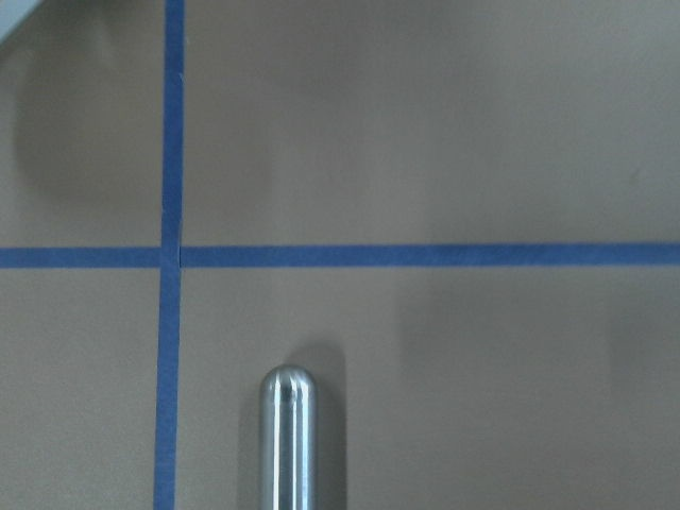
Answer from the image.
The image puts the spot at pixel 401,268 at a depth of 22.0 centimetres.
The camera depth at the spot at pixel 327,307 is 22.1 centimetres.
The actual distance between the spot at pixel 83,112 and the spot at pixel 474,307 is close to 20.6 centimetres.
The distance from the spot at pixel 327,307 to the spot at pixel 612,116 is 15.0 centimetres.
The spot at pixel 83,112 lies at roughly 23.8 centimetres from the camera.
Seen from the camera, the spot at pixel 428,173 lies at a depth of 22.1 centimetres.
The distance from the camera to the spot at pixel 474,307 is 21.6 centimetres.
